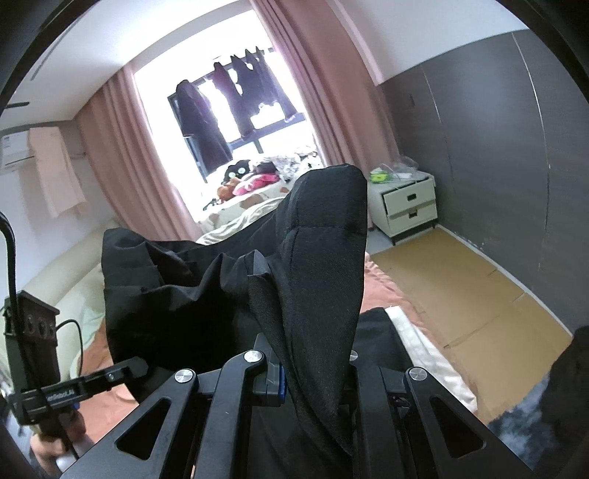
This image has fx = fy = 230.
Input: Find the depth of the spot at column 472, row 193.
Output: ~97.8 cm.
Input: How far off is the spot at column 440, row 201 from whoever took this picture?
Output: ~134.7 cm.
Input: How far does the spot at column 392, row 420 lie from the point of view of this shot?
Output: ~4.6 cm.
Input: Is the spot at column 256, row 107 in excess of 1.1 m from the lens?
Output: Yes.
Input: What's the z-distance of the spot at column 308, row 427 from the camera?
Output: ~7.0 cm.
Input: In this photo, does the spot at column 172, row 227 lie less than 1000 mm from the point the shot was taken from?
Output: No.
